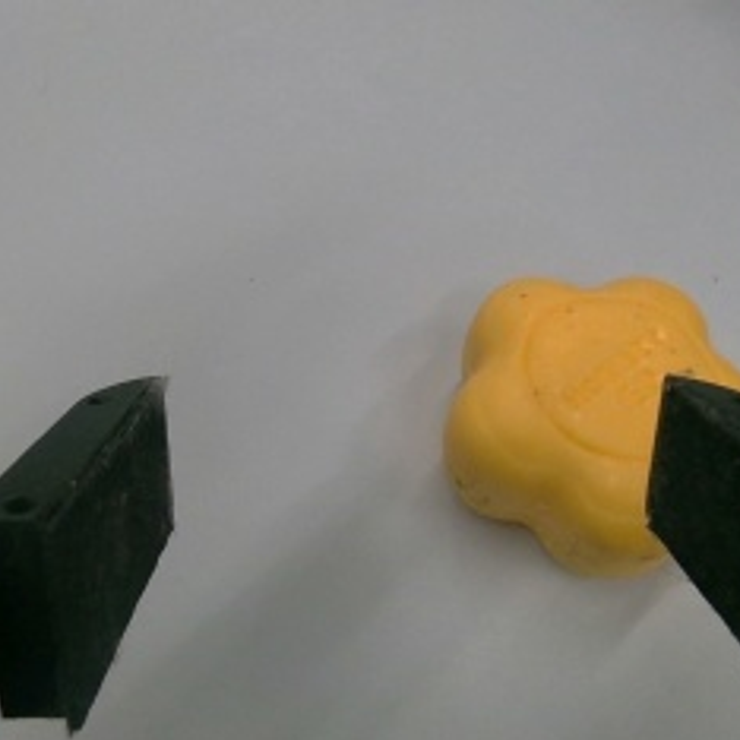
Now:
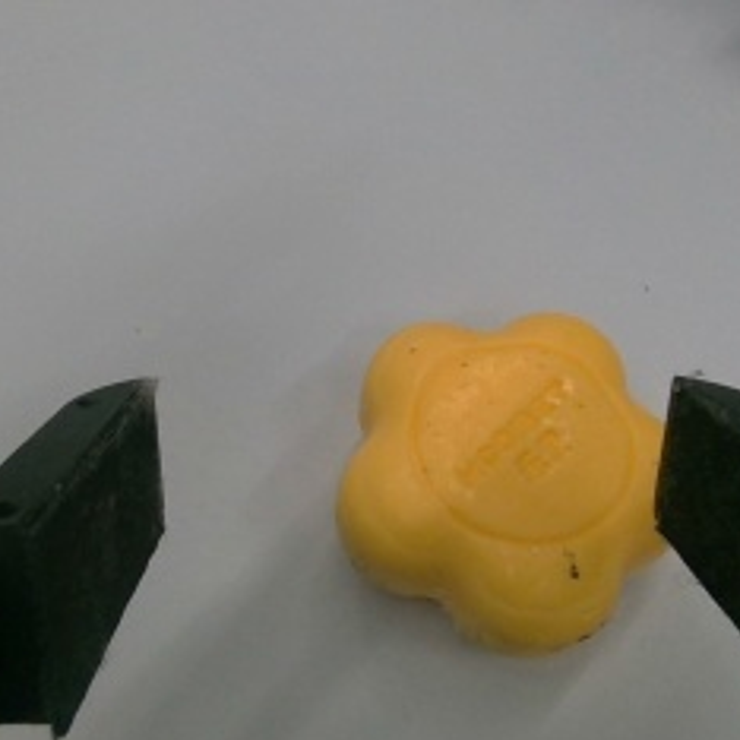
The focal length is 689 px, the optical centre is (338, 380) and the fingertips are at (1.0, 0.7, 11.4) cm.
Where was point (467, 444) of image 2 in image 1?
[573, 375]
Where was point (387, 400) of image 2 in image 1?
[499, 335]
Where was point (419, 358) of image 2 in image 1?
[528, 303]
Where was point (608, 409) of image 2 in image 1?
[697, 357]
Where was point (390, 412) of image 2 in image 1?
[502, 346]
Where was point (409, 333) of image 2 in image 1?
[517, 284]
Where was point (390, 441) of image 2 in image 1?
[503, 369]
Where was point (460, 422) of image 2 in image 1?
[566, 356]
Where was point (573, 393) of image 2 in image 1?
[666, 341]
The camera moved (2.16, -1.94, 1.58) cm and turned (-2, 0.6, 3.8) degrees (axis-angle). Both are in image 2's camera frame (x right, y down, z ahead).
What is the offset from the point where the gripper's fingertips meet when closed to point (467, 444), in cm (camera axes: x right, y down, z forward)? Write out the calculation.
Match in image 1: (573, 375)
Lens distortion: small
With the camera's turn undone = (573, 375) rotated by (2, -0.6, -3.8) degrees = (564, 336)
Disparity in y = 336 - 444 = -108 px
Pixels from centre = 336 - 380 = -44 px
Depth = (focal length * move down - pixels from centre * move ahead) / disparity = (689 * (-1.94) - (-44) * 1.58) / (-108) = (-1336.66 - (-69.52)) / (-108) = -1267.14 / (-108) = 11.7 cm
Right of the camera = (x - centre x) * depth / focal length = (467 - 338) * 11.7 / 689 = 2.2 cm
Down from the camera = (y - centre y) * depth / focal length = (444 - 380) * 11.7 / 689 = 1.1 cm
From the fingertips = (right, down, depth) - fingertips = (2.2, 1.1, 11.7) - (1.0, 0.7, 11.4) = (1.2, 0.4, 0.3) cm
Between the fingers? yes
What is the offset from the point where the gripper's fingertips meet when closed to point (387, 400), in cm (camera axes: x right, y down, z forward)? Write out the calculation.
Match in image 1: (499, 335)
Lens distortion: small
With the camera's turn undone = (499, 335) rotated by (2, -0.6, -3.8) degrees = (488, 301)
Disparity in x = 488 - 387 = 101 px
Pixels from centre = 488 - 338 = 150 px
Depth = (focal length * move right - pixels from centre * move ahead) / disparity = (689 * 2.16 - 150 * 1.58) / 101 = (1488.24 - 237) / 101 = 1251.24 / 101 = 12.4 cm
Right of the camera = (x - centre x) * depth / focal length = (387 - 338) * 12.4 / 689 = 0.9 cm
Down from the camera = (y - centre y) * depth / focal length = (400 - 380) * 12.4 / 689 = 0.4 cm
From the fingertips = (right, down, depth) - fingertips = (0.9, 0.4, 12.4) - (1.0, 0.7, 11.4) = (-0.1, -0.3, 1.0) cm
Between the fingers? maybe
